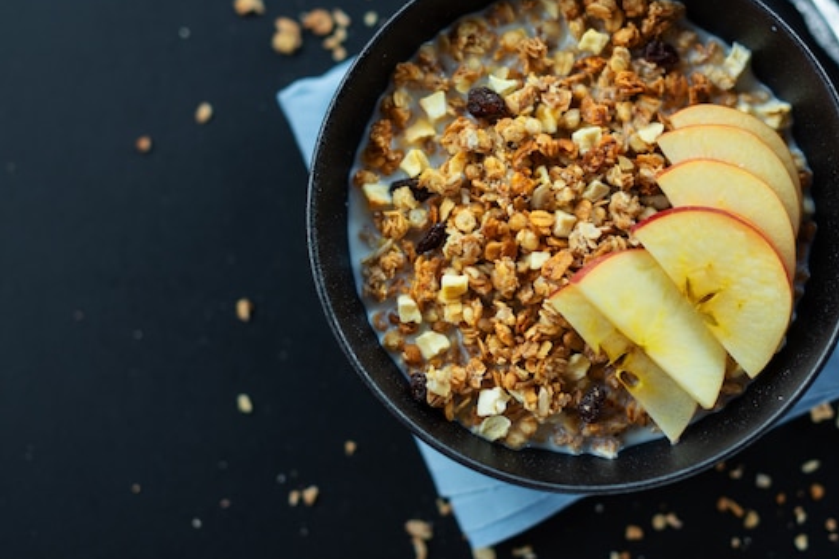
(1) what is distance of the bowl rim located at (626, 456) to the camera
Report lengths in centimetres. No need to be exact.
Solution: 45 cm
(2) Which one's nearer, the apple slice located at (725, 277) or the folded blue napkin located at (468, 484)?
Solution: The apple slice
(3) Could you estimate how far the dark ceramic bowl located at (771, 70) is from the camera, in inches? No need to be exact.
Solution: 18 in
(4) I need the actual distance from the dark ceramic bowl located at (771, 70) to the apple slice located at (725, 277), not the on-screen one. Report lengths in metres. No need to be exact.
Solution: 0.08 m
